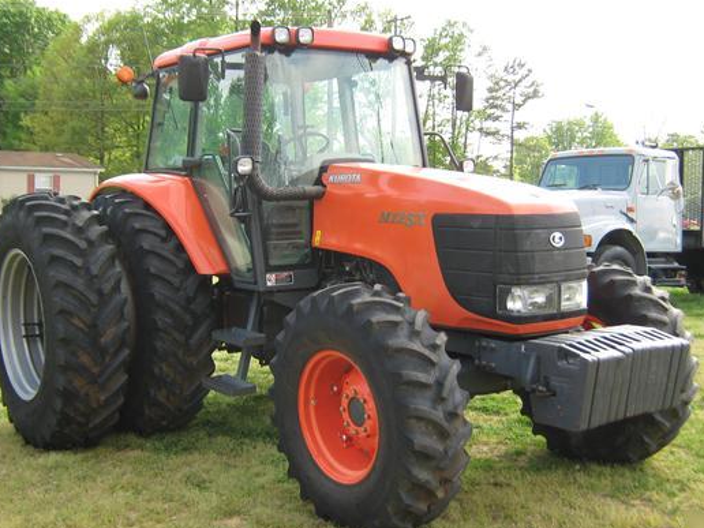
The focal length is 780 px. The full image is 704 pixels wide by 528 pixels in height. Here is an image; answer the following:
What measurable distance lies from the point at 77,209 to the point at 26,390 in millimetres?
1362

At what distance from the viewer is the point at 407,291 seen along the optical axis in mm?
4227

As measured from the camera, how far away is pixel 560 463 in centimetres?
477

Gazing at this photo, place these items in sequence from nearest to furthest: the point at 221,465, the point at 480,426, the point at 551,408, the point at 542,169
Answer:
1. the point at 551,408
2. the point at 221,465
3. the point at 480,426
4. the point at 542,169

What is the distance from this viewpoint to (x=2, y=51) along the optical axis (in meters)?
51.4

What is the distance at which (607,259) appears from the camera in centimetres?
1025

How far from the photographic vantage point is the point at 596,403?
3.65 metres

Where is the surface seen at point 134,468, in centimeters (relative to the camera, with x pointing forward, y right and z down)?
(466, -131, 123)

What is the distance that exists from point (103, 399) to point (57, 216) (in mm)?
1216

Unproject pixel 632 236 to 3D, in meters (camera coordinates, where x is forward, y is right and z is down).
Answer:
(10.73, 3.78, -0.37)

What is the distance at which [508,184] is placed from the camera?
14.0 feet

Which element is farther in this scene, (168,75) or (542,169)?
(542,169)

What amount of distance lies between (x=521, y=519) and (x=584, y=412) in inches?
27.8

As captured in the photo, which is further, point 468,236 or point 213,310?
point 213,310

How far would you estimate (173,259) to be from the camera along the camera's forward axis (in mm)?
4986

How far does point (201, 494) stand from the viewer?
13.9 ft

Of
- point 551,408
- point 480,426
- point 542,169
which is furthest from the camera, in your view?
point 542,169

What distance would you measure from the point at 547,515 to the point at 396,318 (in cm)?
134

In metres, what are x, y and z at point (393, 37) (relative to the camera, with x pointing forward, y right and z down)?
(4.96, 0.26, -1.44)

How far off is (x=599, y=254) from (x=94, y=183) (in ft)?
104

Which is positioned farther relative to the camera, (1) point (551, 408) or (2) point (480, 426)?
(2) point (480, 426)

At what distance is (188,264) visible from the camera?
5.06 metres

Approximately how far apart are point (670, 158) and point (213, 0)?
22718 mm
